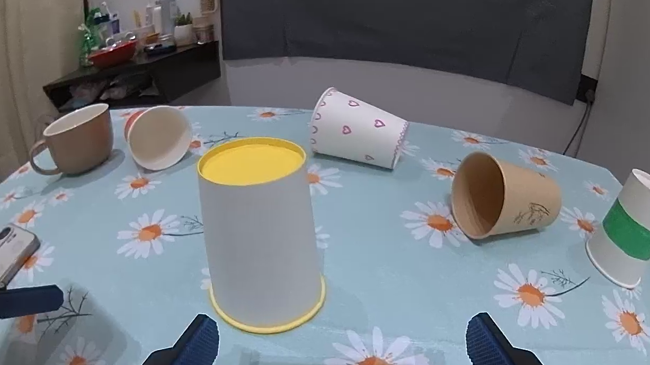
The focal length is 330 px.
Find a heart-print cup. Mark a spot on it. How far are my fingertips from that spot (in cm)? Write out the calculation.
Where the fingertips would meet: at (340, 318), depth ~ 12.9 cm
Heart-print cup: at (357, 136), depth ~ 31.0 cm
Ahead = object depth - fingertip depth = 31.0 - 12.9 = 18.1 cm
Right of the fingertips ~ 1.9 cm
Down from the fingertips ~ -12.7 cm
Distance = sqrt(ahead**2 + right**2 + down**2) = sqrt(18.1**2 + 1.9**2 + (-12.7)**2) = 22.2 cm
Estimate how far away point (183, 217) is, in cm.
25.9
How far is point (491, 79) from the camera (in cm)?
81.5
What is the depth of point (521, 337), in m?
0.177
